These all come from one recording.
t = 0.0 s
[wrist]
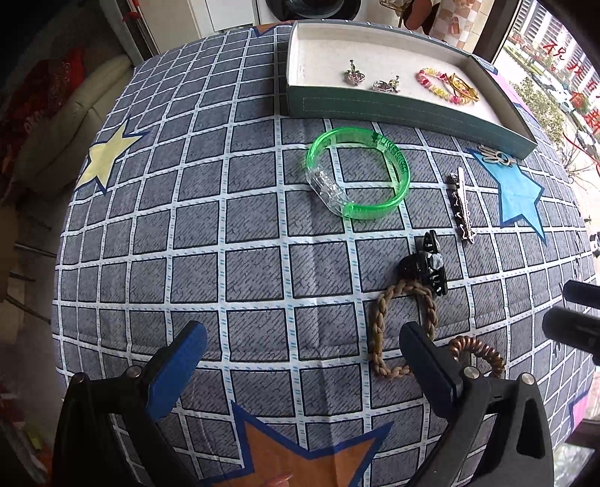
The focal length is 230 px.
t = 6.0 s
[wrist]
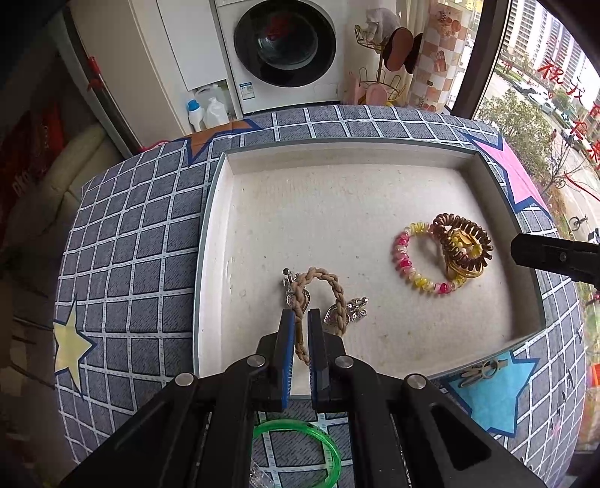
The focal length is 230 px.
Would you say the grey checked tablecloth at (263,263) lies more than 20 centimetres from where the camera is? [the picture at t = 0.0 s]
no
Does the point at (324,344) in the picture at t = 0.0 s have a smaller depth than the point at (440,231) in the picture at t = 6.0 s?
yes
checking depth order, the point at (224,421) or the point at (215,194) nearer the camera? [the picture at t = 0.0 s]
the point at (224,421)
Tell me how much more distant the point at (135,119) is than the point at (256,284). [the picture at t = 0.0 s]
5.5 centimetres
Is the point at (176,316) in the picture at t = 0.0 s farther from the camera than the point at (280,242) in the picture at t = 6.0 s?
no
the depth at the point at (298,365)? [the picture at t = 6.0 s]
15.3 centimetres
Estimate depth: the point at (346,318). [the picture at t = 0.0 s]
13.4 centimetres
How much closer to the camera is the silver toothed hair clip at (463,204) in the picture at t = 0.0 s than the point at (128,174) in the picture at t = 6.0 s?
10.9 centimetres
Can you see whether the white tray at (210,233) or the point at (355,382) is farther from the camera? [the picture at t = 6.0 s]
the white tray at (210,233)
